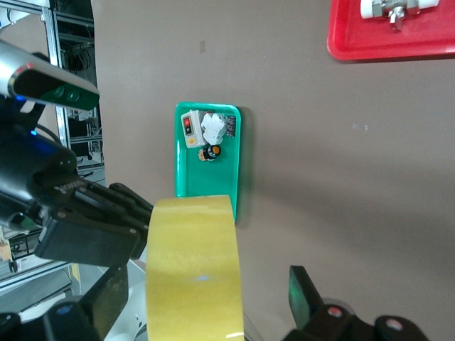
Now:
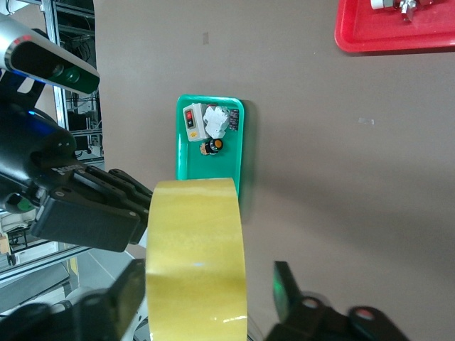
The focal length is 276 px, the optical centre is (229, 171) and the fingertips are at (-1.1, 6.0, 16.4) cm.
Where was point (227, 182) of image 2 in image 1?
[223, 200]
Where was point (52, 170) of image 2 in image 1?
[54, 189]
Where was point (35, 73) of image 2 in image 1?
[37, 97]
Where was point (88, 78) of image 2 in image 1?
[88, 96]
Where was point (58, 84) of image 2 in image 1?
[59, 104]
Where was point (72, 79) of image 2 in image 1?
[72, 98]
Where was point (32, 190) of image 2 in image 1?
[35, 210]
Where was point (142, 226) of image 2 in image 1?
[142, 243]
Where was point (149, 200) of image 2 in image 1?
[149, 217]
